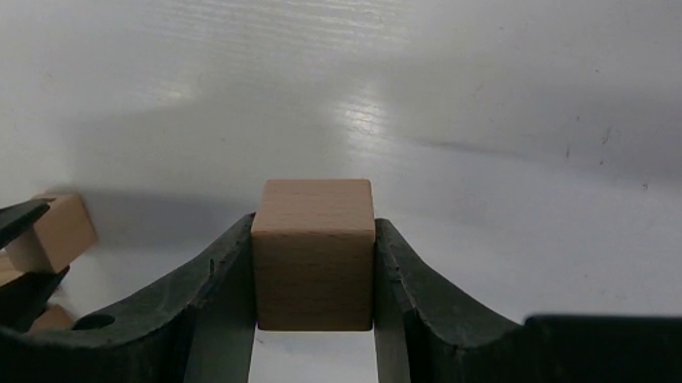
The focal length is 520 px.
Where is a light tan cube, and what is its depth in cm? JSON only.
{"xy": [315, 225], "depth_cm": 12.7}
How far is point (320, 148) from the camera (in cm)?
21.6
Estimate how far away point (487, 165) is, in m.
0.196
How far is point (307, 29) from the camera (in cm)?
19.9
